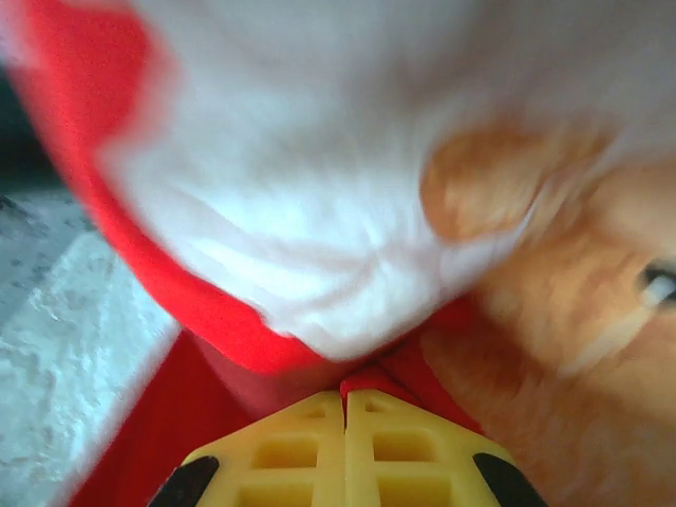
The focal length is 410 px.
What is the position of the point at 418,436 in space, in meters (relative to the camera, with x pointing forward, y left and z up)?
(0.071, -0.014, -0.032)

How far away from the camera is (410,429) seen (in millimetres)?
72

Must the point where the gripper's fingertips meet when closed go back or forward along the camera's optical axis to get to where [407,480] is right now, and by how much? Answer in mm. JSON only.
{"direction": "back", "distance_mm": 34}

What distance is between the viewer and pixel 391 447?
7.2 centimetres

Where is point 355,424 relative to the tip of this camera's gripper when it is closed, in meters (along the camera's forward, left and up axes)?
(-0.020, -0.002, 0.005)

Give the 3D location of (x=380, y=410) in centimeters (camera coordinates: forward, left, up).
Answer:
(8.0, -0.8, -3.0)

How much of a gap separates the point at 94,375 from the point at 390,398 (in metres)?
0.47

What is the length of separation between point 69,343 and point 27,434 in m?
0.10

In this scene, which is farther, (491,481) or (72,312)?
(72,312)

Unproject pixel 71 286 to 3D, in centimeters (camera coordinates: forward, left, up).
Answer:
(54.5, 35.8, -4.4)

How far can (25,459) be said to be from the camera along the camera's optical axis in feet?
1.40

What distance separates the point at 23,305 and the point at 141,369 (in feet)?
0.90

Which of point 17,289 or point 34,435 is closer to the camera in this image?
point 34,435

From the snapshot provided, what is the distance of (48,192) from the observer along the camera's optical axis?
16.4 centimetres

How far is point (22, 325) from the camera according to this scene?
0.54 metres

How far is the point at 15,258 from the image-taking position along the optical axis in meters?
0.60

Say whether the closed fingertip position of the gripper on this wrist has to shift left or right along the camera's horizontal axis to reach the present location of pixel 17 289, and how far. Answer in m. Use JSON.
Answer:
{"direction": "left", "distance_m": 0.482}

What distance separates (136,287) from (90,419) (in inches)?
5.90

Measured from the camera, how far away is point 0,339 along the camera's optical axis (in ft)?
1.80

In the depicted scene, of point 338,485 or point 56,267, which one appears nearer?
point 338,485

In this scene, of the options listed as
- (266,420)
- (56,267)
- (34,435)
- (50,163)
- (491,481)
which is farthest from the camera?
(56,267)

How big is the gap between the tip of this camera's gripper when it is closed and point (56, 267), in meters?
0.63

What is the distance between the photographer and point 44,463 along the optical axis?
416 mm

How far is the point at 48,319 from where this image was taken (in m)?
0.53

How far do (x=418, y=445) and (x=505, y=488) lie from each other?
0.02 meters

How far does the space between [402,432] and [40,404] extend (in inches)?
21.20

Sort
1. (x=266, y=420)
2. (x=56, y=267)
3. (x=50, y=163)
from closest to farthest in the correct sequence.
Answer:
(x=266, y=420) → (x=50, y=163) → (x=56, y=267)
